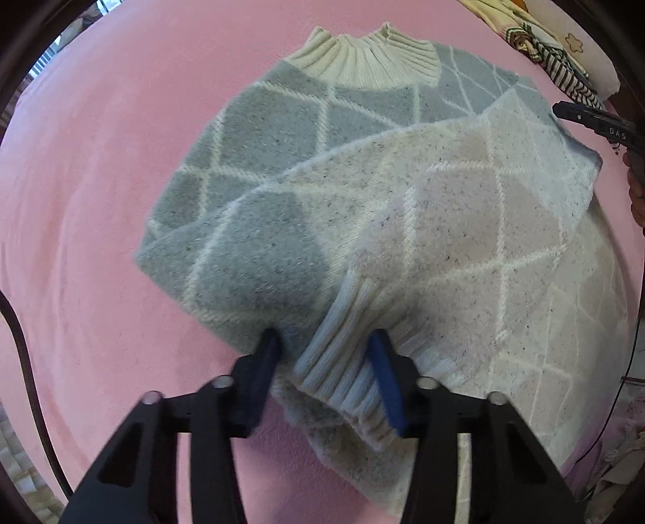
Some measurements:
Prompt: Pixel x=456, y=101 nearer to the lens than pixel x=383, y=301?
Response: nope

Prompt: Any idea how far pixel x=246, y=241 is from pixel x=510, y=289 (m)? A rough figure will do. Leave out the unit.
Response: 0.17

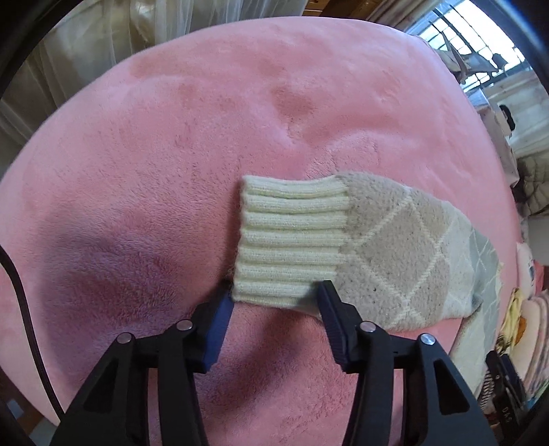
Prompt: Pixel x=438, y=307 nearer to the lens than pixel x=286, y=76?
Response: nope

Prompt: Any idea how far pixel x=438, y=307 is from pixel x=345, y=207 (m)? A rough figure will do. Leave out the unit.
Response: 0.14

